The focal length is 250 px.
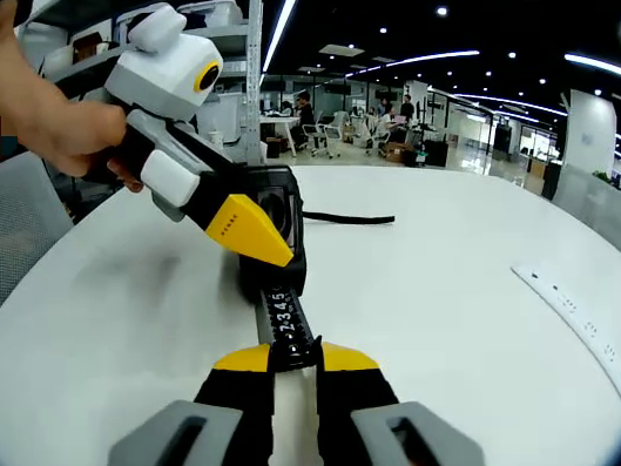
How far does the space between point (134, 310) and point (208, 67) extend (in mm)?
185

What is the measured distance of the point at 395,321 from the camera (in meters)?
0.16

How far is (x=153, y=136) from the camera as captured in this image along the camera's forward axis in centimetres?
11.3

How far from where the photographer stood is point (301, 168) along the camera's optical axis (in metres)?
0.53

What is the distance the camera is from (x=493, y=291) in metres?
0.18

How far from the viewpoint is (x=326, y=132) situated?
4.58 metres

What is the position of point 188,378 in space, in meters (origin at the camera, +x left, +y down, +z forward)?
(0.068, 0.083, 0.111)

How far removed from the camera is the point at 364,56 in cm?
465.5

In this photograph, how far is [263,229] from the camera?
0.443ft

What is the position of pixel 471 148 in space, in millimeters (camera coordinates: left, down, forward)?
(-3775, -1938, 4671)

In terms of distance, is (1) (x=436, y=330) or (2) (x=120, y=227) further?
(2) (x=120, y=227)

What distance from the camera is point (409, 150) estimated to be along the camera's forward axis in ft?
13.21

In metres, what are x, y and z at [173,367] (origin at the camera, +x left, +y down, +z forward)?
(0.080, 0.080, 0.114)

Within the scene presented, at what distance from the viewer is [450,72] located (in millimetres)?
4379

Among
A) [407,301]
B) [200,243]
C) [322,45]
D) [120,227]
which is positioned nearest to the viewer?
[407,301]

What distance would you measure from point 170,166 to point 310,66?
6.41 metres

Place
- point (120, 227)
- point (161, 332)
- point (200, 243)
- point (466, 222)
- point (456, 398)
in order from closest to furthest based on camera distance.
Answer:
1. point (456, 398)
2. point (161, 332)
3. point (200, 243)
4. point (120, 227)
5. point (466, 222)

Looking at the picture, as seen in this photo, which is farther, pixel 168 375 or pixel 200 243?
pixel 200 243

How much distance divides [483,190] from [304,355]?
59.2 cm

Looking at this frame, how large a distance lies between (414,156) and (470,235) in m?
4.30

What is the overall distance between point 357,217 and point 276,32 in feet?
15.58

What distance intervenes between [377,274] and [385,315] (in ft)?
0.16

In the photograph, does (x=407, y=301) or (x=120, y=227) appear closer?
(x=407, y=301)
